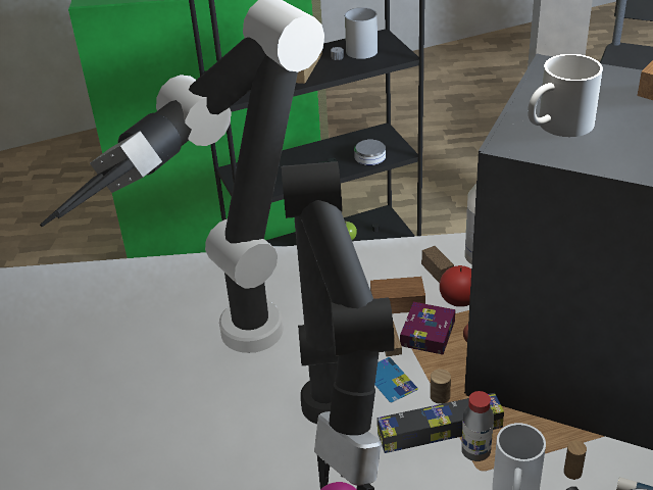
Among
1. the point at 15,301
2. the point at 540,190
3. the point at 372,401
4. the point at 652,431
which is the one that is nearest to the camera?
the point at 372,401

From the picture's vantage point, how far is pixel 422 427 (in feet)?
4.528

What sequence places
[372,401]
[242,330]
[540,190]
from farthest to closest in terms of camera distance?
[242,330]
[540,190]
[372,401]

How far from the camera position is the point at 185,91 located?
4.620 ft

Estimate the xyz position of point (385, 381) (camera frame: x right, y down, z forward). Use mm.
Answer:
(94, 219, 1506)

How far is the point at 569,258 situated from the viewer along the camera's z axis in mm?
1231

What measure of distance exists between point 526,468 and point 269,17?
708 mm

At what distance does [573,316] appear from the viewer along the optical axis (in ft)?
4.221

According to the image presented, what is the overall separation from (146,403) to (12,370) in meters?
0.254

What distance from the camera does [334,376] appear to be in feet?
4.600

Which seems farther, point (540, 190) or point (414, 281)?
point (414, 281)

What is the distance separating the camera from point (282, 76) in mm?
1340

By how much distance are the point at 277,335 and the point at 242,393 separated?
0.412 feet

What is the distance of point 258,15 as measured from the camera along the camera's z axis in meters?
1.323

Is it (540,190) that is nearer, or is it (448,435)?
(540,190)

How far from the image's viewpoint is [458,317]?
1614mm

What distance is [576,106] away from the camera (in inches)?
46.59

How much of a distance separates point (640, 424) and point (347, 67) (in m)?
1.279

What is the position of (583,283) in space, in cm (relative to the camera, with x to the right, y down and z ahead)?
(34.2, 5.1, 124.6)

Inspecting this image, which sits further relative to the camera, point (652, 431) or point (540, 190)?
point (652, 431)

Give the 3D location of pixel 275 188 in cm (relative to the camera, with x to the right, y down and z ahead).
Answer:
(-13.3, -14.9, 245.5)

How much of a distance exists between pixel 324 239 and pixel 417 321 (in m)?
0.562

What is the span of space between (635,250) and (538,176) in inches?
6.10
